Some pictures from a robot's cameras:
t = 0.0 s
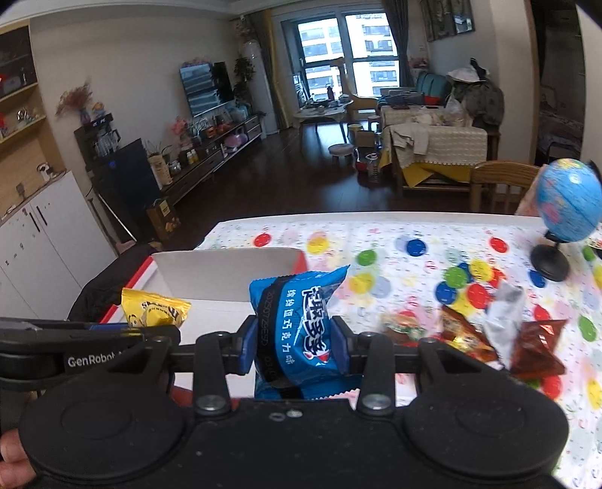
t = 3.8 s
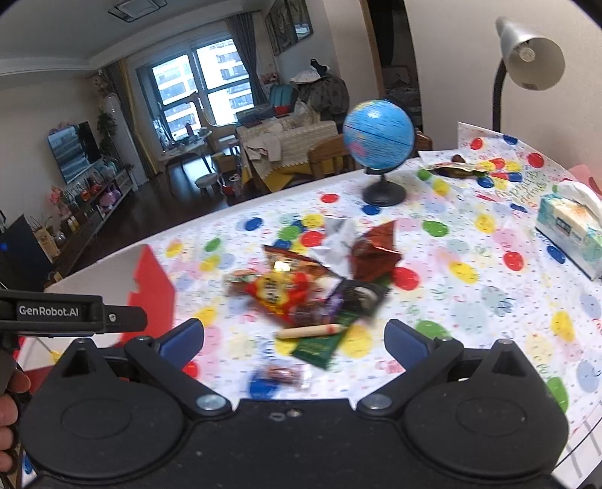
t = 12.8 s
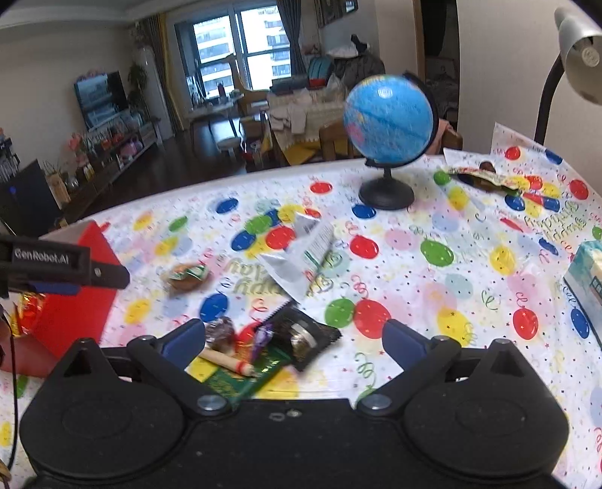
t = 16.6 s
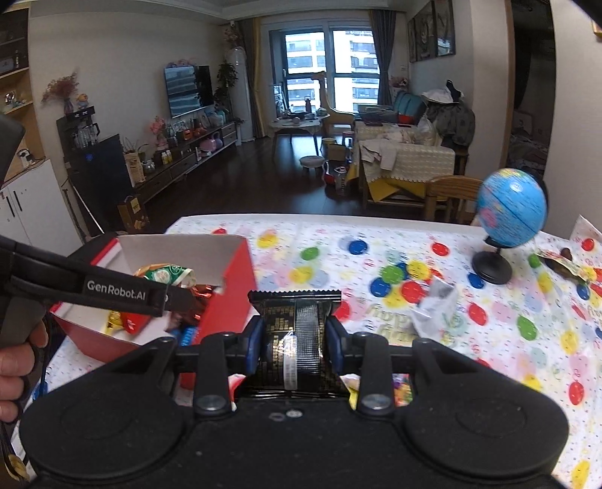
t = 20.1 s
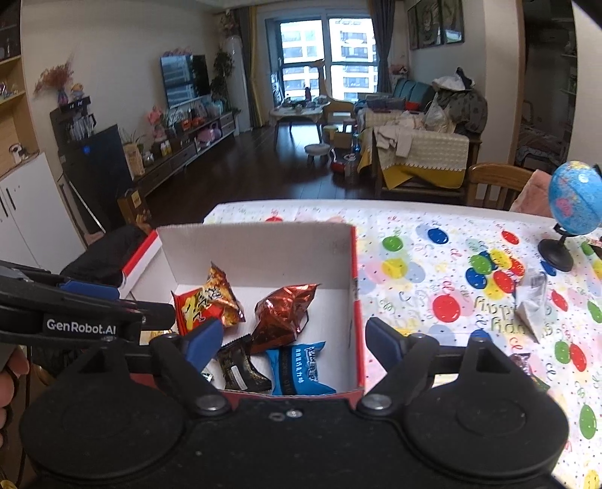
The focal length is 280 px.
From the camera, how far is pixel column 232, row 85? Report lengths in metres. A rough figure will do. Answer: 3.8 meters
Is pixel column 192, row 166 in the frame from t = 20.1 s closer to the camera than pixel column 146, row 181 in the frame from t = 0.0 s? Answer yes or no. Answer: no
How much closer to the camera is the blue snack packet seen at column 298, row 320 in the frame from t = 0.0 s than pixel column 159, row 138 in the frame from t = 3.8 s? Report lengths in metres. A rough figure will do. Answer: 4.1 meters
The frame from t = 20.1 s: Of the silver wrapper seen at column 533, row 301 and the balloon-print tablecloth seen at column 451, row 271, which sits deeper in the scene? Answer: the balloon-print tablecloth
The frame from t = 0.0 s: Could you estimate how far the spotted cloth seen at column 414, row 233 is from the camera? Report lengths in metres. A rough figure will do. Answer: 0.5 meters
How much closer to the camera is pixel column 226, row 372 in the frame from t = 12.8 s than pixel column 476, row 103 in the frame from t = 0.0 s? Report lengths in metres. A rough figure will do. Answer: 1.2 meters
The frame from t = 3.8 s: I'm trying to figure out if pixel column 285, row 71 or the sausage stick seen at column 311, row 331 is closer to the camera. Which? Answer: the sausage stick seen at column 311, row 331
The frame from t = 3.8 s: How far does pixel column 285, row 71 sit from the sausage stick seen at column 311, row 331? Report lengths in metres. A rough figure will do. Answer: 4.1 meters
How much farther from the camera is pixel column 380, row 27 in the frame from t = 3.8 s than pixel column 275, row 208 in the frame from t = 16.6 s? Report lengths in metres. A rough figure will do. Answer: 1.0 meters
